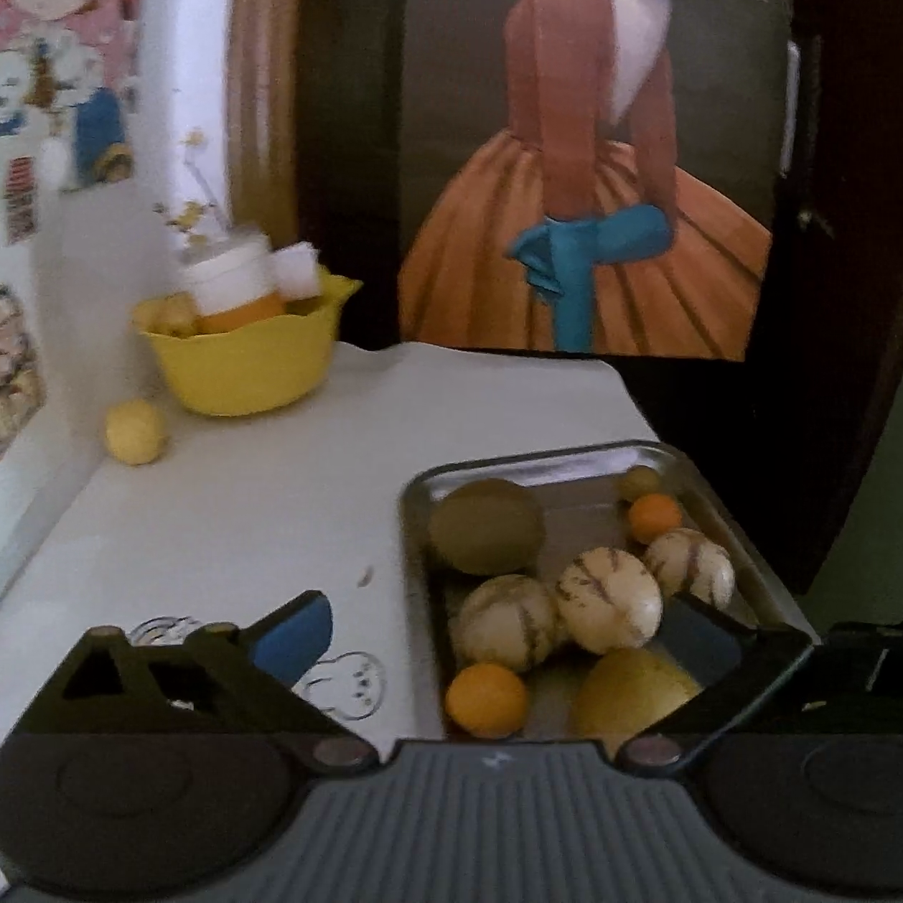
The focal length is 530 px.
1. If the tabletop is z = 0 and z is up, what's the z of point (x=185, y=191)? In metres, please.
Measured up from the tabletop, point (x=185, y=191) is at 0.201 m.
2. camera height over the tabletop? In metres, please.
The camera is 0.223 m above the tabletop.
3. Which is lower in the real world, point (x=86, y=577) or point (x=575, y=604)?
Of point (x=86, y=577) and point (x=575, y=604), point (x=86, y=577) is lower.
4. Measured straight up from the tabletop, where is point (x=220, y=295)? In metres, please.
Measured up from the tabletop, point (x=220, y=295) is at 0.113 m.
